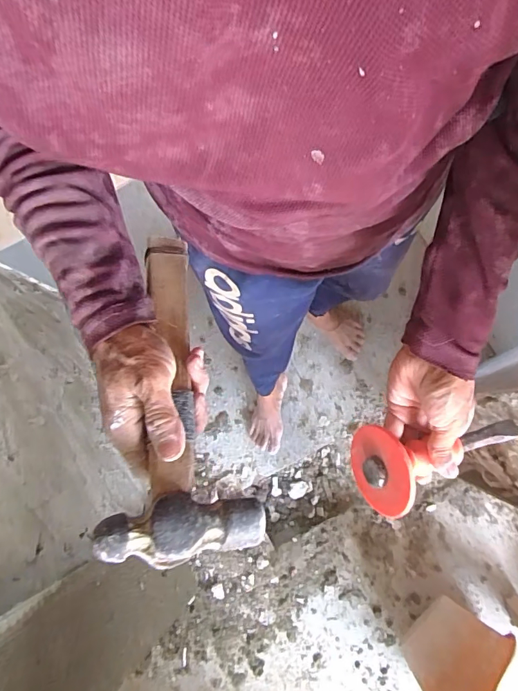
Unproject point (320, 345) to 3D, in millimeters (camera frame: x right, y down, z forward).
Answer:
(185, -2, 1260)

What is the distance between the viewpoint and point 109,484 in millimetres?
1094

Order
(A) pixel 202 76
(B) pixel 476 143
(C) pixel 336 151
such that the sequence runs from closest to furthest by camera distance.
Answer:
(A) pixel 202 76 < (C) pixel 336 151 < (B) pixel 476 143

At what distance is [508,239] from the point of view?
1.014 ft

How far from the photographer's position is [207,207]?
34.4cm

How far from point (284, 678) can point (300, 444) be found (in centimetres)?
57.0

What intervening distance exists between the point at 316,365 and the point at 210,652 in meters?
0.79

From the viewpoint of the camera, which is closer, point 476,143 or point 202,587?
point 476,143

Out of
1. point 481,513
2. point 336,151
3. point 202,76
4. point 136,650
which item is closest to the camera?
point 202,76

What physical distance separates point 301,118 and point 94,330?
20.9cm

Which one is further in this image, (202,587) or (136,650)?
(202,587)

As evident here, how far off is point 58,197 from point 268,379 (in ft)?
2.62

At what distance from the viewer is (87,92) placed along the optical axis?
219 mm

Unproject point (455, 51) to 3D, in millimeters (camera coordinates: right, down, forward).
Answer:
(90, -135, 192)

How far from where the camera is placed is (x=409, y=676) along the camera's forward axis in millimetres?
1066

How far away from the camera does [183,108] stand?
0.23 meters

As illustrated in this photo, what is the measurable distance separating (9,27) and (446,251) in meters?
0.29

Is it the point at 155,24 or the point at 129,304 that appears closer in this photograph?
the point at 155,24

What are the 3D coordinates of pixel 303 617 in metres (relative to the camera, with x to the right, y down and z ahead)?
(0.120, 0.693, 1.125)

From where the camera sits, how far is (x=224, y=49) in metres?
0.20

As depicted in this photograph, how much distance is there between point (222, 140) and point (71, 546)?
2.783 ft

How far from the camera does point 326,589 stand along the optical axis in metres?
1.12

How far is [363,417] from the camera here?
1209 millimetres
